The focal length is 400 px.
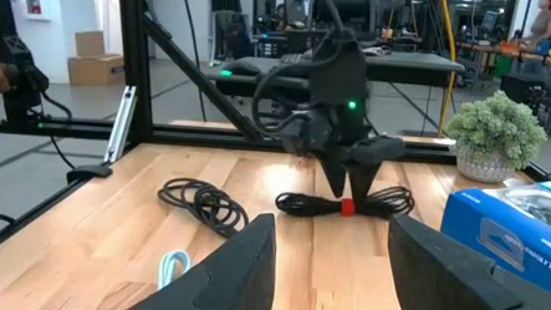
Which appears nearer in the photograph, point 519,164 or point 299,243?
point 299,243

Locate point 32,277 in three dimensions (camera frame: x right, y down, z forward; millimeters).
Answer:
(-231, 117, 395)

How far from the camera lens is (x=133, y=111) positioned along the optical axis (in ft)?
2.559

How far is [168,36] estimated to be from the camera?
73.8 centimetres

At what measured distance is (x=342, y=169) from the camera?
554 mm

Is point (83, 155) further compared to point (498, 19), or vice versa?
point (498, 19)

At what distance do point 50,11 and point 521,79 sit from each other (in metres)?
5.754

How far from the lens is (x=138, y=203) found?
1.817ft

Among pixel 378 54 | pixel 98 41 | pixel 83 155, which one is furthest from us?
pixel 98 41

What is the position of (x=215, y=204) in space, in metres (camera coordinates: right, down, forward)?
(-0.073, 0.062, 0.502)

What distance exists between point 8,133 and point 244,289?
0.942 meters

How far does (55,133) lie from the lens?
0.825 m

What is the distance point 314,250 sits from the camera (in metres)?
0.449

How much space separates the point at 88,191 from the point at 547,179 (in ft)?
2.347

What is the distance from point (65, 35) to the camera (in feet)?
16.274

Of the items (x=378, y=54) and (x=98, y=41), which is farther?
(x=98, y=41)

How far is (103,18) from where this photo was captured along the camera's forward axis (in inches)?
212.85

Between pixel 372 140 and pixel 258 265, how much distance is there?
1.342ft

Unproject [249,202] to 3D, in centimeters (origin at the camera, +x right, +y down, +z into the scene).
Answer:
(-3.5, 6.6, 56.7)

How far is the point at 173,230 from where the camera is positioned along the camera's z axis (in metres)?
0.483

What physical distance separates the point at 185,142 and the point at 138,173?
0.158 metres

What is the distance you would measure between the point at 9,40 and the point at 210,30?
4816 millimetres

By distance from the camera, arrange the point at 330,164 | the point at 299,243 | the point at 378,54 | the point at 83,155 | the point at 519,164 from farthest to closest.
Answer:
the point at 378,54, the point at 83,155, the point at 519,164, the point at 330,164, the point at 299,243
